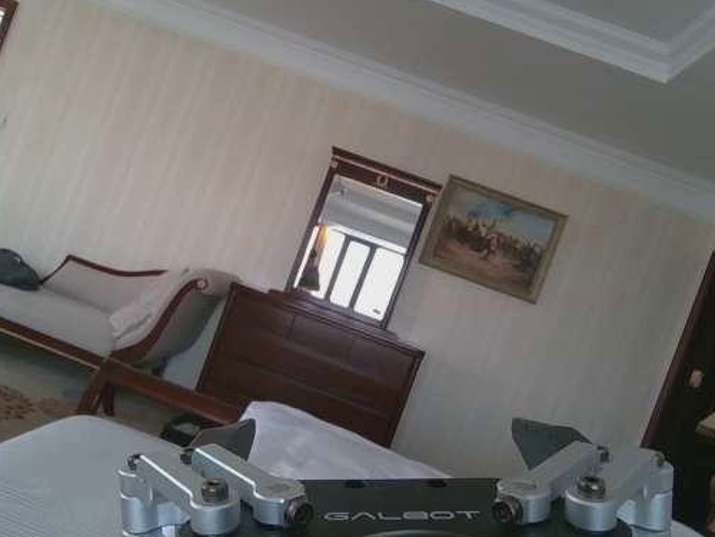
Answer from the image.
Subtracting the depth of the spot at (308, 354) from that of the spot at (306, 205) gives 51 cm.
Depth-wise, the spot at (469, 88) exceeds the spot at (313, 423) by 189 cm.
The range from the camera to the spot at (488, 308) is 362 cm.
In this image, the depth of the spot at (455, 332) is roughly 362 cm.
